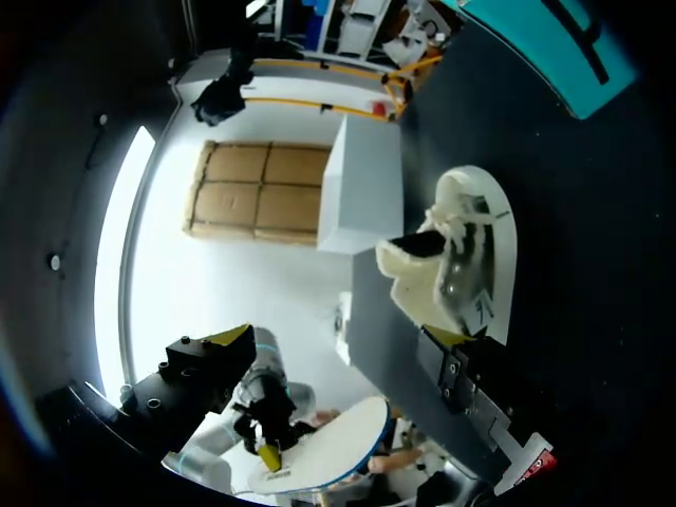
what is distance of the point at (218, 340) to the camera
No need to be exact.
about 8 cm
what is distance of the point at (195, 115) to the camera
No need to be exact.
about 115 cm
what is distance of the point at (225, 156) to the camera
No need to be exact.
about 151 cm
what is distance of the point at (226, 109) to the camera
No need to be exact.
about 111 cm
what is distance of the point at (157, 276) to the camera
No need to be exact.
about 136 cm
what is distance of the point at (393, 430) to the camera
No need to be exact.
about 139 cm
